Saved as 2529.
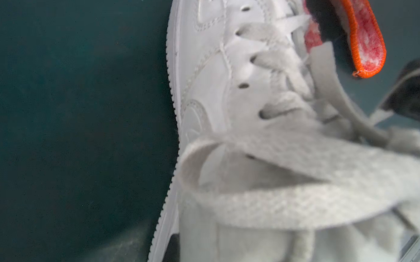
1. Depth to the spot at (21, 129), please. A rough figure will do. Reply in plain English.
The depth is 11 cm.
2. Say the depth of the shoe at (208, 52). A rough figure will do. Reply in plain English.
The camera is 10 cm from the shoe at (208, 52).
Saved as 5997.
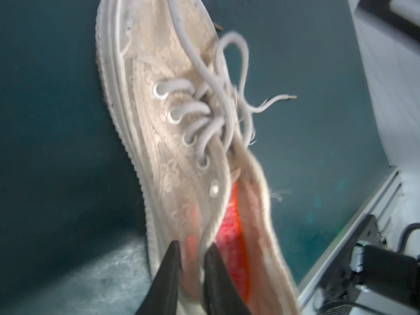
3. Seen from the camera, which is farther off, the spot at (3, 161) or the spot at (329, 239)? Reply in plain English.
I think the spot at (329, 239).
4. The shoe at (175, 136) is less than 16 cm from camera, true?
Yes
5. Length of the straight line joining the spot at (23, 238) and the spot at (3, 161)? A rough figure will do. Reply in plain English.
That's roughly 4 cm.
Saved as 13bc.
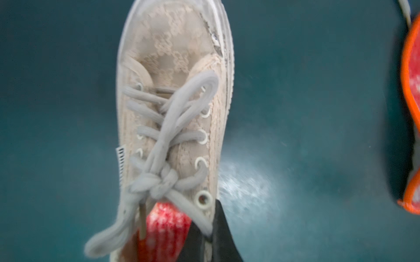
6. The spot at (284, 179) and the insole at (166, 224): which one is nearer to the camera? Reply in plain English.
That's the insole at (166, 224).
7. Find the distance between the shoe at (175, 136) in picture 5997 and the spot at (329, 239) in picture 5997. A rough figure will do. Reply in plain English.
I'd say 29 cm.
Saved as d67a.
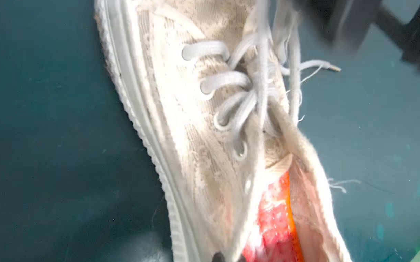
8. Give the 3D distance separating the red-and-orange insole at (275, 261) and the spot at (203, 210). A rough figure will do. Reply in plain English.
Best guess: 4 cm.
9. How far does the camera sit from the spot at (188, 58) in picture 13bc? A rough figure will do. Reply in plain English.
Around 11 cm.
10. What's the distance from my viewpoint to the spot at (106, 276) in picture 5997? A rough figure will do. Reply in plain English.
I'd say 12 cm.
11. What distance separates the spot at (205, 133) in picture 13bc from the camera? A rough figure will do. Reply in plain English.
Close to 9 cm.
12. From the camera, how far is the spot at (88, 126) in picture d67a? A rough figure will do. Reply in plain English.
Its depth is about 13 cm.
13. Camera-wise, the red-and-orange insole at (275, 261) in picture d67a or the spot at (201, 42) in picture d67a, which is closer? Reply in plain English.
The red-and-orange insole at (275, 261) in picture d67a, by the look of it.
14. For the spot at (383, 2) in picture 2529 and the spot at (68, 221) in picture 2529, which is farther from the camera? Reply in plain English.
The more distant is the spot at (383, 2) in picture 2529.
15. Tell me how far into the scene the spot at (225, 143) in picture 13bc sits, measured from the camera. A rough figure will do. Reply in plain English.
Its depth is about 17 cm.
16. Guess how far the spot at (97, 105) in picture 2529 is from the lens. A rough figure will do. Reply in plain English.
The spot at (97, 105) in picture 2529 sits about 14 cm away.
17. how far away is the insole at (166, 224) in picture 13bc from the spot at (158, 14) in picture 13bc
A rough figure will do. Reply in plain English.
Approximately 13 cm.
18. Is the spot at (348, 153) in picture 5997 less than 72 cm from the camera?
Yes
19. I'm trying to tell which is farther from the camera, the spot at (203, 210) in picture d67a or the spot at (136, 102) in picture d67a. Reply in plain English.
I think the spot at (136, 102) in picture d67a.
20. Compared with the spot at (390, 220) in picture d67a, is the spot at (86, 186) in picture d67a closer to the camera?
Yes
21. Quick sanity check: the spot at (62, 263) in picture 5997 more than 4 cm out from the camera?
Yes
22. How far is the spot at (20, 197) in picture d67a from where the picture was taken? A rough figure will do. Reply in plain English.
The spot at (20, 197) in picture d67a sits about 11 cm away.
